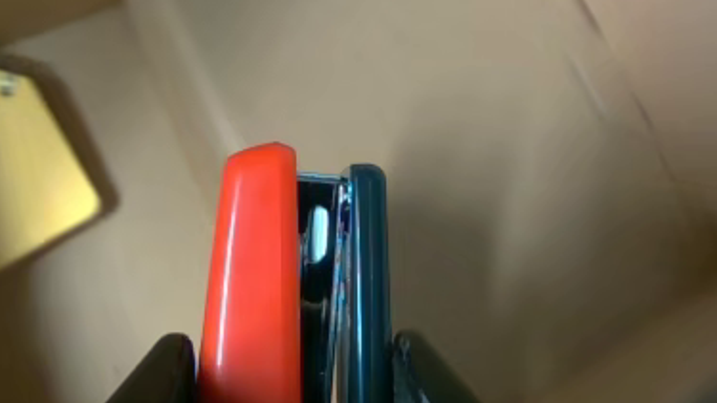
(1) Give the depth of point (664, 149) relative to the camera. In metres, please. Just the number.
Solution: 0.206
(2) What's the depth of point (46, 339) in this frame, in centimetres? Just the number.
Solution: 22.8
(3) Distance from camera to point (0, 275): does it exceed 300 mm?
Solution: no
